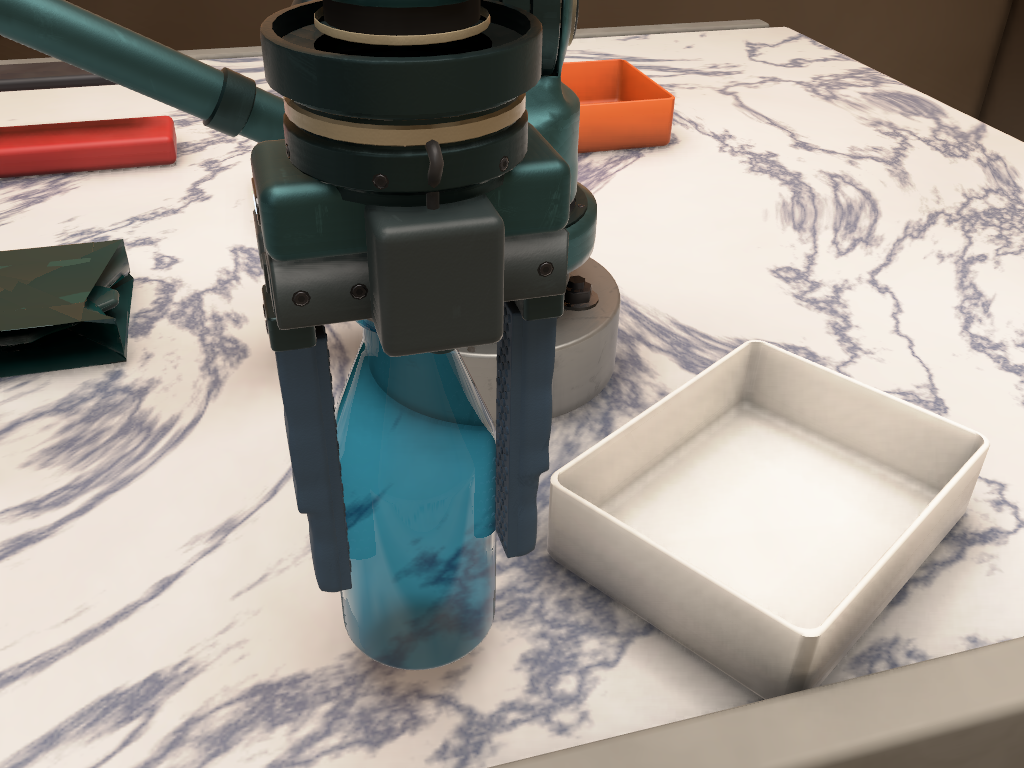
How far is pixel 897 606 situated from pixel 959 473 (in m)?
0.065

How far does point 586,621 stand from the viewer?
1.345 feet

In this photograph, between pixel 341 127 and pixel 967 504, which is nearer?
pixel 341 127

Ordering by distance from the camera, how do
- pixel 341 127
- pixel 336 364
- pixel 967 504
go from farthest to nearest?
pixel 336 364 > pixel 967 504 > pixel 341 127

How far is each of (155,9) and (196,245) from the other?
1158mm

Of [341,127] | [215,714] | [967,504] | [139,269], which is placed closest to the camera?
[341,127]

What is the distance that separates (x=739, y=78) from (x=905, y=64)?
1.274 m

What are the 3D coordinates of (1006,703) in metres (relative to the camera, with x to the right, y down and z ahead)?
(0.179, 0.115, 0.349)

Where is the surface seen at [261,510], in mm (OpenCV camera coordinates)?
(-120, 61, 464)

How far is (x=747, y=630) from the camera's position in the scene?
1.202 ft

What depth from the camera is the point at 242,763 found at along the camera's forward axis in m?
0.350

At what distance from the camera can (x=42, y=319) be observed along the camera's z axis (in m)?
0.550

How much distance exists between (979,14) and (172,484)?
7.197 feet

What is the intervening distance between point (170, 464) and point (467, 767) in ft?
0.764

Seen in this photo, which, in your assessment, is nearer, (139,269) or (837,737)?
(837,737)

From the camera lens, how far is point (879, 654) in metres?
0.398

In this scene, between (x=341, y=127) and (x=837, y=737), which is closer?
(x=341, y=127)

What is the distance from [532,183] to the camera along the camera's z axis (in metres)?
0.253

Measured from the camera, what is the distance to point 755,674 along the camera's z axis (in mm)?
373

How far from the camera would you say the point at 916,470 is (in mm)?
481

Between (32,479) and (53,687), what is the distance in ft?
0.455

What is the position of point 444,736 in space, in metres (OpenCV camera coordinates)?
(-0.025, 0.132, 0.362)

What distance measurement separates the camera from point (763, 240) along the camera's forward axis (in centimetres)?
72.6
